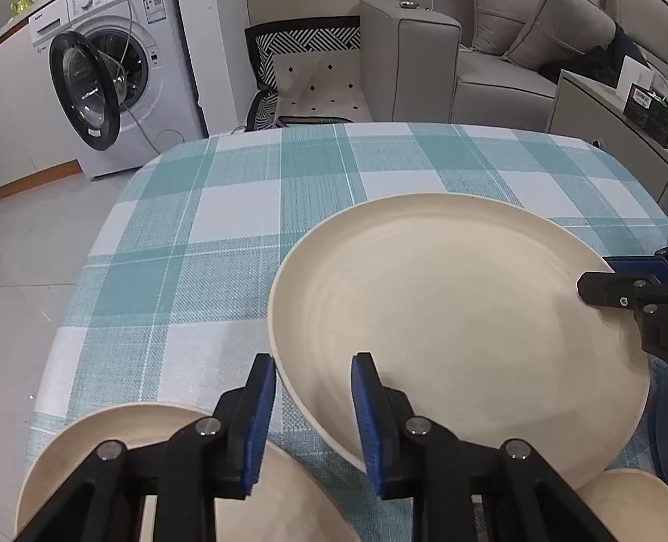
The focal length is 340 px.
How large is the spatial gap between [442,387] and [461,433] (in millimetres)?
25

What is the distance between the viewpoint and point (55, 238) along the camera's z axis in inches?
37.57

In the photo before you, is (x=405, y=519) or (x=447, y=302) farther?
(x=447, y=302)

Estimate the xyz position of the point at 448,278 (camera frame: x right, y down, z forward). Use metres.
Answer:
(0.068, 0.004, 0.190)

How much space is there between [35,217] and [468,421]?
172.8 centimetres

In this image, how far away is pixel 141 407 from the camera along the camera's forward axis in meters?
0.138

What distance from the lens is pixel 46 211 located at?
42.46 inches

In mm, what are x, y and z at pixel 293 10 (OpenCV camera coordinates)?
(-169, -1223, 1203)

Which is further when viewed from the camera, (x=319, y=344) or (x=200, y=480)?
(x=319, y=344)

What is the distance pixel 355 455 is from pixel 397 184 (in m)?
0.242

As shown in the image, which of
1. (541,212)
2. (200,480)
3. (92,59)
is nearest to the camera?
(200,480)

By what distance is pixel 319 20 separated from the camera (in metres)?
1.230

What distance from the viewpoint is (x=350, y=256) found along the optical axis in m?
0.193

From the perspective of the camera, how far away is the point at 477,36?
3.488ft

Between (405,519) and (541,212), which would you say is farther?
(541,212)

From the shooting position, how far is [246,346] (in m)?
0.193

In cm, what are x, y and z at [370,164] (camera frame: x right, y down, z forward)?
(3.7, -10.5, 31.7)

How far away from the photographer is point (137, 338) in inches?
7.65

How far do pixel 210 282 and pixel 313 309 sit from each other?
0.098 meters

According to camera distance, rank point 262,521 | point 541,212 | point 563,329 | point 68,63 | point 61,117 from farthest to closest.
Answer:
point 61,117
point 68,63
point 541,212
point 563,329
point 262,521

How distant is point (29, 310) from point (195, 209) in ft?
3.280

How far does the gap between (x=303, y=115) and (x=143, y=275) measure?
1376mm

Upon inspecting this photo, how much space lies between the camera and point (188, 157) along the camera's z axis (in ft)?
1.128
